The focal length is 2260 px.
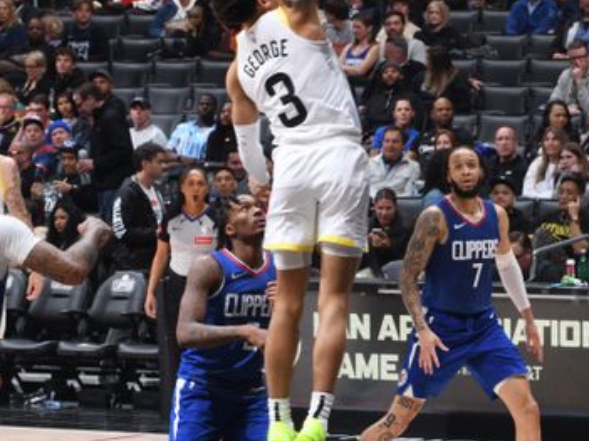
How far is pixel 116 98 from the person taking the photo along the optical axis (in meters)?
19.4

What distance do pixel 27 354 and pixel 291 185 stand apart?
8.78 m

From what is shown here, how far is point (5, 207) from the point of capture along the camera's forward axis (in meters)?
13.1

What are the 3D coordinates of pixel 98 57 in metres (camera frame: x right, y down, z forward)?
(-1.87, -1.55, 21.49)

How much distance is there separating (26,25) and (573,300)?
28.8 ft

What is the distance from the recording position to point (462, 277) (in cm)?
1187

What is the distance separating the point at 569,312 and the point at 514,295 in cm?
293

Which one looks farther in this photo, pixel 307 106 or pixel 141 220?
pixel 141 220

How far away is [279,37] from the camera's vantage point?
27.9ft

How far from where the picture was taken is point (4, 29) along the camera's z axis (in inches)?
855

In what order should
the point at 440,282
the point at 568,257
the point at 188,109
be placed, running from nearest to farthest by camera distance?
the point at 440,282 → the point at 568,257 → the point at 188,109

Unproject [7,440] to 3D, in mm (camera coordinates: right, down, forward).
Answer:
(-1942, 1488, 15320)

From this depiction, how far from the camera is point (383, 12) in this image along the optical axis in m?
20.2

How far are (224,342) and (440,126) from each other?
29.9 ft

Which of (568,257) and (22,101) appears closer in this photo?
(568,257)

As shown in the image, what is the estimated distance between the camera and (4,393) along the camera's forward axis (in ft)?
57.2

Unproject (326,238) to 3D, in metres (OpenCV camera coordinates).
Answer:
(0.12, 0.07, 8.42)

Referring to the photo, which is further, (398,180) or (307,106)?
(398,180)

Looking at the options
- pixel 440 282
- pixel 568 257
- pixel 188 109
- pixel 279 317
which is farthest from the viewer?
pixel 188 109

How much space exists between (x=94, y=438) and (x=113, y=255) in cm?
243

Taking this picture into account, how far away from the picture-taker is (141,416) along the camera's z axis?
1638cm

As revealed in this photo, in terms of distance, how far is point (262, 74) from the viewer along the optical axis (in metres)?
8.52

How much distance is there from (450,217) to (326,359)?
3621mm
